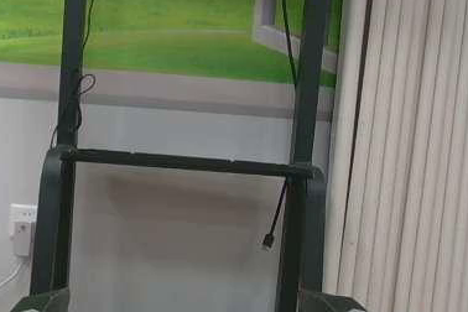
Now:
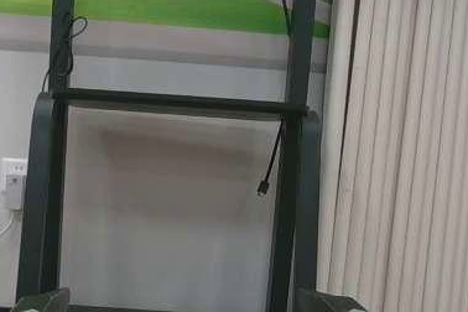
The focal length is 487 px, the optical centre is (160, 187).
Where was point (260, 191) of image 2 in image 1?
[265, 244]
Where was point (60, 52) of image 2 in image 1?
[68, 109]
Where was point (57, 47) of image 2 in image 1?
[66, 104]
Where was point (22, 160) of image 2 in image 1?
[31, 207]
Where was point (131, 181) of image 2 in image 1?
[138, 228]
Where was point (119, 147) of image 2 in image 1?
[126, 195]
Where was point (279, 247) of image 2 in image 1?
[283, 298]
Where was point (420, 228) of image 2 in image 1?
[423, 282]
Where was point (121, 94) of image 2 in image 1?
[129, 159]
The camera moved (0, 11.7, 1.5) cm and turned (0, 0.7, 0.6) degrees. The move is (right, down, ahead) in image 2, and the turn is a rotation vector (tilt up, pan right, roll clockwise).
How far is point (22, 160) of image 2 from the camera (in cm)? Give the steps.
In image 1: (31, 207)
Lens distortion: small
Without the rotation = (31, 207) rotated by (0, -0.7, -0.6) degrees = (25, 208)
Disparity in y = 208 − 160 = 48 px
Pixels from centre = 208 − 187 = 21 px
Depth = (focal length × move down − pixels from centre × move ahead) / disparity = (487 × 11.7 − 21 × 1.5) / 48 = (5697.9 − 31.5) / 48 = 5666.4 / 48 = 118.0 cm
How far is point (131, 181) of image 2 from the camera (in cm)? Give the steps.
In image 1: (138, 228)
Lens distortion: small
Without the rotation = (138, 228) rotated by (0, -0.7, -0.6) degrees = (132, 228)
Disparity in y = 228 − 181 = 47 px
Pixels from centre = 228 − 187 = 41 px
Depth = (focal length × move down − pixels from centre × move ahead) / disparity = (487 × 11.7 − 41 × 1.5) / 47 = (5697.9 − 61.5) / 47 = 5636.4 / 47 = 119.9 cm
